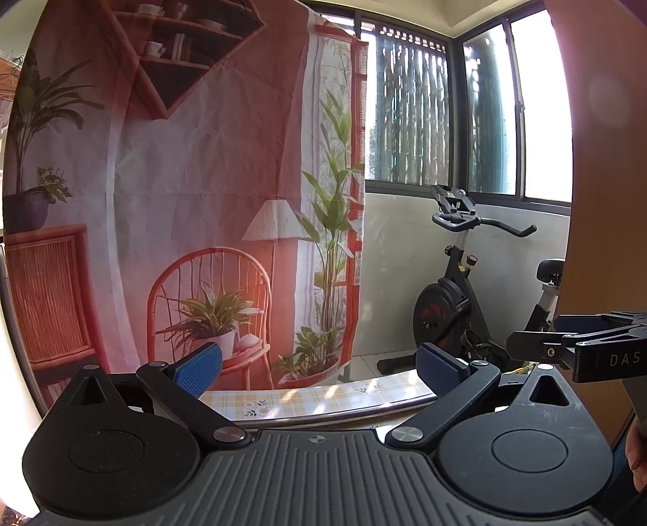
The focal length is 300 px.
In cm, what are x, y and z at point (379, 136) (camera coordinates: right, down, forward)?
(38.2, -85.0, 170.2)

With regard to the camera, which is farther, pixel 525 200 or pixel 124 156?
pixel 525 200

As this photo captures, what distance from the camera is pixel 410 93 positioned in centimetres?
167.7

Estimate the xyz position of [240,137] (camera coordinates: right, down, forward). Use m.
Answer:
(-0.214, -0.378, 0.761)

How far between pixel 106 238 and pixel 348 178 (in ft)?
2.914

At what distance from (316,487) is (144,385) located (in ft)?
0.208

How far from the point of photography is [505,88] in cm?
132.8

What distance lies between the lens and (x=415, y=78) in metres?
1.656

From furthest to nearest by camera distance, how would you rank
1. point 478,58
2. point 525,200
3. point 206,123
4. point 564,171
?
point 478,58
point 525,200
point 564,171
point 206,123

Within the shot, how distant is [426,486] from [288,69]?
1.046 m

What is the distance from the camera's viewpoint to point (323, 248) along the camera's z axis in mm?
1113

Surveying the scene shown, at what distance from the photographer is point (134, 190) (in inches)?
22.91

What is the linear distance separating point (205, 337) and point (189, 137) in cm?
54.1

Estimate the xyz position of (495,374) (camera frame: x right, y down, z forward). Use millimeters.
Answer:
(58, 33, 83)

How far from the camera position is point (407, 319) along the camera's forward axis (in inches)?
72.65

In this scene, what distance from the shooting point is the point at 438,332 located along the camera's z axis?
57.98 inches

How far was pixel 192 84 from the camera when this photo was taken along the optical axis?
0.611m

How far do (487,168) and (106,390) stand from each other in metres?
2.084

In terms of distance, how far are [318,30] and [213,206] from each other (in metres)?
0.788

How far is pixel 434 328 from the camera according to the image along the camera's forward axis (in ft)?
4.970

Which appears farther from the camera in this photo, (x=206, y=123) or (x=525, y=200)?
(x=525, y=200)

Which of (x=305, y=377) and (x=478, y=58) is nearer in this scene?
(x=305, y=377)

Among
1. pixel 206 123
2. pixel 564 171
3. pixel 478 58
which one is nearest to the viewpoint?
pixel 206 123
